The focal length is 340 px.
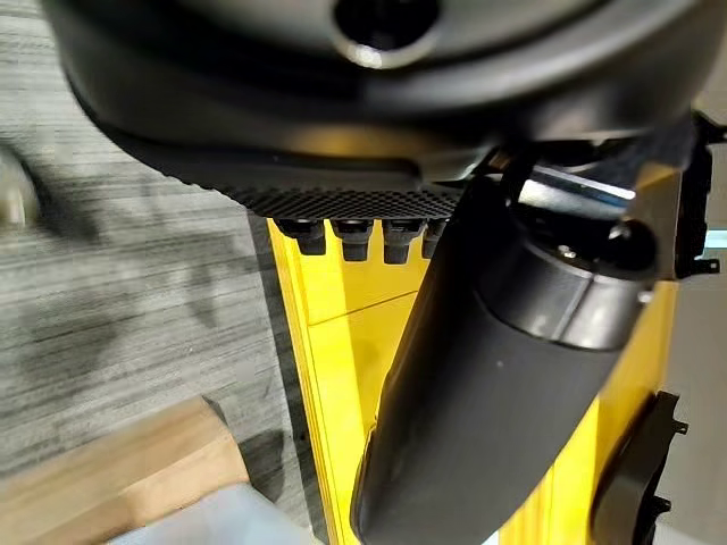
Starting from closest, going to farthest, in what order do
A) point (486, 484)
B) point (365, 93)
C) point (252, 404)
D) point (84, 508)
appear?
1. point (365, 93)
2. point (486, 484)
3. point (84, 508)
4. point (252, 404)

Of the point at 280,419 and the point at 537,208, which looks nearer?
the point at 537,208

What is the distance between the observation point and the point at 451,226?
0.209ft

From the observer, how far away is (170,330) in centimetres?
63.0

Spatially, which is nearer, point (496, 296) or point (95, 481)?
point (496, 296)

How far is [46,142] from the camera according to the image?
48.2 centimetres

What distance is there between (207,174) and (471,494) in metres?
0.085

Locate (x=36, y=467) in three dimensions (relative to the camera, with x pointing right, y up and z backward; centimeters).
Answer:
(-51.3, -26.4, -49.5)

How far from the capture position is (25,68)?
17.88 inches

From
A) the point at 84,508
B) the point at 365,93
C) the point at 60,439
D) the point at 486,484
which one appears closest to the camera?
the point at 365,93

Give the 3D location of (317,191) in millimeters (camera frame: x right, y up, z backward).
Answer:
(-13, 20, -72)

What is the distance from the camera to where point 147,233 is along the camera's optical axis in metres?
0.582

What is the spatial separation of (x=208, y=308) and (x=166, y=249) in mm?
132

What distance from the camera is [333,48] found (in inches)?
1.65

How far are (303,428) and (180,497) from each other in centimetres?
38.4

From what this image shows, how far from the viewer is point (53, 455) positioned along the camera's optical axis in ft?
1.741

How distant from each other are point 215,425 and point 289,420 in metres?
0.288

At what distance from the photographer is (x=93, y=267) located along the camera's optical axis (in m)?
0.545

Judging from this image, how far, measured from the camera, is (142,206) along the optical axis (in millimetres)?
572

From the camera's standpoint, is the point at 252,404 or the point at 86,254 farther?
the point at 252,404

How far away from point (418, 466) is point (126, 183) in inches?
26.51

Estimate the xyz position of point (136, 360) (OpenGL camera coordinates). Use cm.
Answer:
(-43.2, -12.6, -60.2)

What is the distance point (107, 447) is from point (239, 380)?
0.793ft
